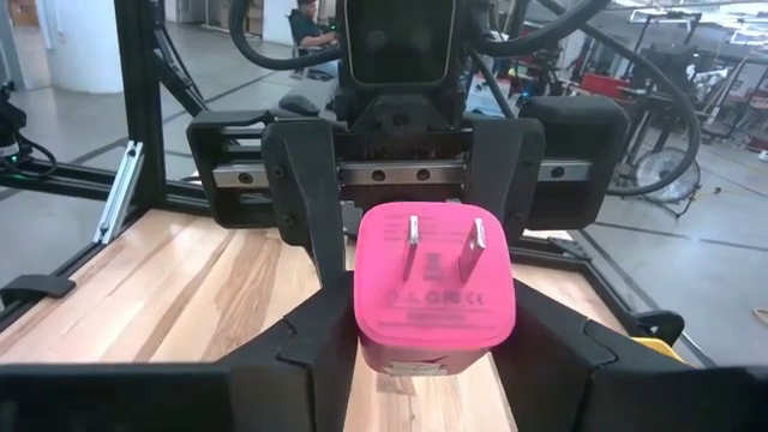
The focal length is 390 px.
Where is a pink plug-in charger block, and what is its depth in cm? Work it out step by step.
Pixel: (433, 268)
Edges: (354, 288), (513, 288)
Size in pixels = 513 - 354 = 159 px
Real size ~ 3.4 cm
Distance from the camera = focal length * real size / size in pixels = 390 * 3.4 / 159 = 8.3 cm
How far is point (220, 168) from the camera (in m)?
0.176
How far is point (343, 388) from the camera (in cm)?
8.4
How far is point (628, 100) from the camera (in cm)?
449.9
